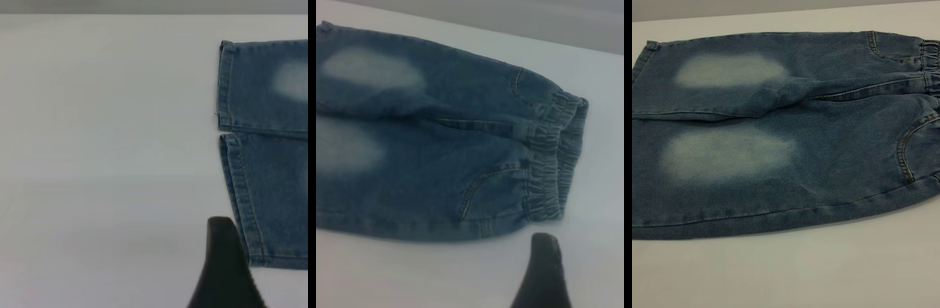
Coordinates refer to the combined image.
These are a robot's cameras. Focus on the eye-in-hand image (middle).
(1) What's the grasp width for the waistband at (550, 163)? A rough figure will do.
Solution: 7 cm
